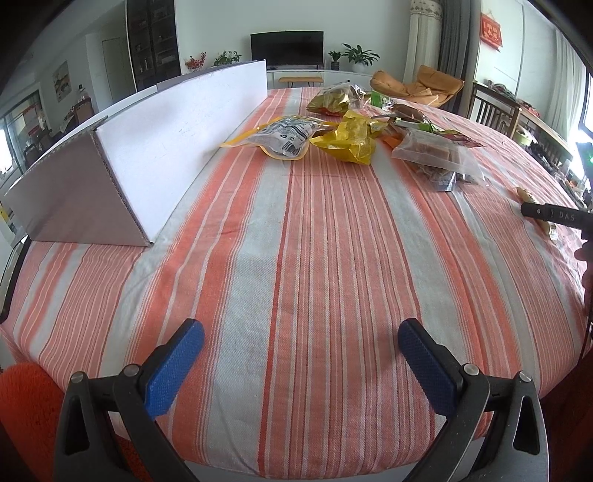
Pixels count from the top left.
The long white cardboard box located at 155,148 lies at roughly 0.136 m from the camera.
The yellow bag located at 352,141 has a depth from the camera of 0.213 m.
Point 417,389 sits 0.092 m from the camera.
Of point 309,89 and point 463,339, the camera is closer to point 463,339.
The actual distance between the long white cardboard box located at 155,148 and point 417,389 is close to 0.232 m.
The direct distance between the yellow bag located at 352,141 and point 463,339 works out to 0.205 m.
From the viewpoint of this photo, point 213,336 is 0.112 m away.
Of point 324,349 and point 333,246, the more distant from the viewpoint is point 333,246.
